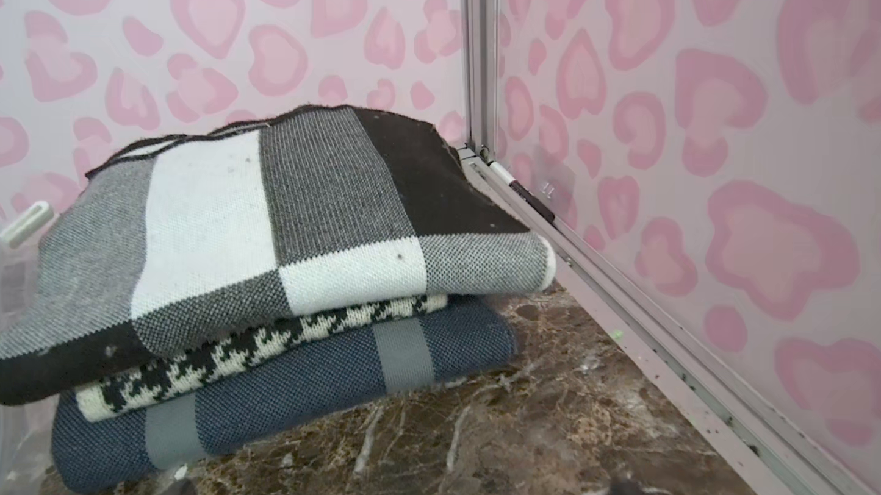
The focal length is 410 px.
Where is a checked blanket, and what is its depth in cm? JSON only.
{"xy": [379, 360], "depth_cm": 25.6}
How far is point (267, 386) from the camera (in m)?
0.255
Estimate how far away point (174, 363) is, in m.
0.238
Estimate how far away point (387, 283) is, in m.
0.223
